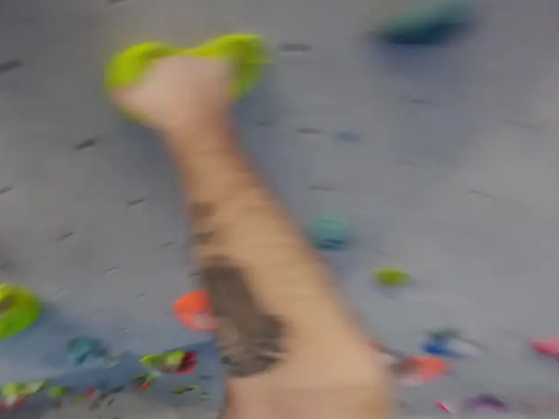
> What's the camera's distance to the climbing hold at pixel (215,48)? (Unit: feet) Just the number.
6.0
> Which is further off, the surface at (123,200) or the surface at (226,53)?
surface at (123,200)
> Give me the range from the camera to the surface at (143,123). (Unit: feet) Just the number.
6.4
